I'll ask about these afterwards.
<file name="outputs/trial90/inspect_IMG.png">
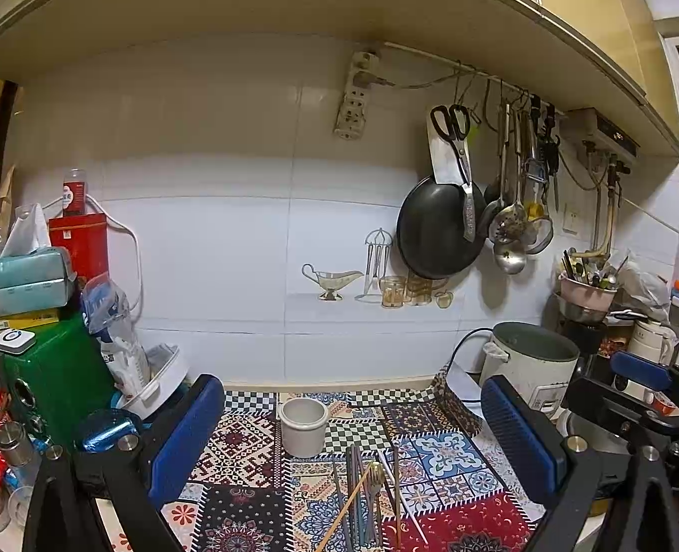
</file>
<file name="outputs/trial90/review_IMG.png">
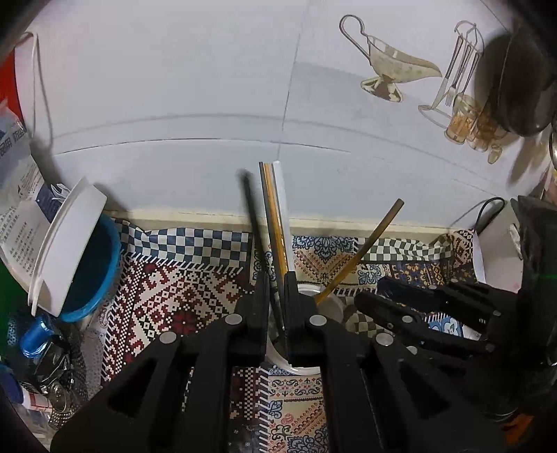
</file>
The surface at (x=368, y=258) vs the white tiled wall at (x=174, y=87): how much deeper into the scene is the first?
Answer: That's about 19.0 cm.
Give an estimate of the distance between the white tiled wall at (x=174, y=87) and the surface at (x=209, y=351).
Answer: Around 22.2 cm.
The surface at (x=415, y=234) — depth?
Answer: It's 36.7 cm away.
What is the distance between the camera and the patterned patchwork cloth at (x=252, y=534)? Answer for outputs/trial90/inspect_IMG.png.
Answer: The patterned patchwork cloth at (x=252, y=534) sits about 32.2 cm away.
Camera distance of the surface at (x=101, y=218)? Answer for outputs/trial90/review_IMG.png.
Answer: Its depth is about 25.5 cm.
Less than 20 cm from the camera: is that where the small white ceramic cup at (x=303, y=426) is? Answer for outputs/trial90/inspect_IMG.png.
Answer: no
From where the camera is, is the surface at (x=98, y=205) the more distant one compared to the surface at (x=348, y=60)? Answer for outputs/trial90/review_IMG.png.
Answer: yes
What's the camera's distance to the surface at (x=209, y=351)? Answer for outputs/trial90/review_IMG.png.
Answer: It's about 6.1 cm away.
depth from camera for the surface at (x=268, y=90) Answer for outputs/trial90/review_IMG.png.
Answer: Close to 17.9 cm.
